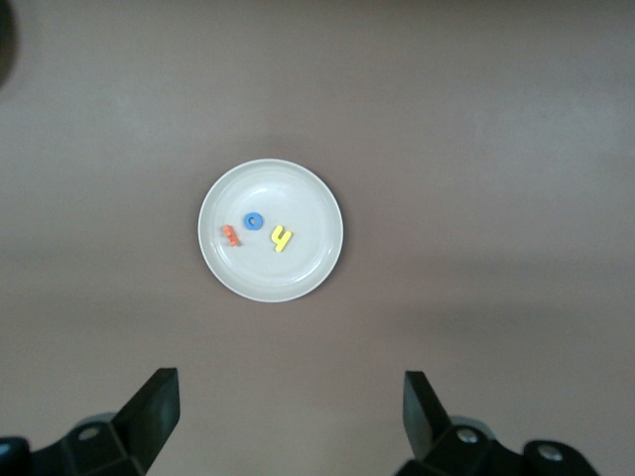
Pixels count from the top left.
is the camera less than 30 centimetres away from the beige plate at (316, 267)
No.
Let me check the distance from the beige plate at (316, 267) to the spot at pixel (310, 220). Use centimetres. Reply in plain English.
The beige plate at (316, 267) and the spot at pixel (310, 220) sit about 6.7 centimetres from each other.
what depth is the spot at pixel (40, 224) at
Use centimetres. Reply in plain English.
The distance between the lens and the spot at pixel (40, 224) is 55.5 centimetres.
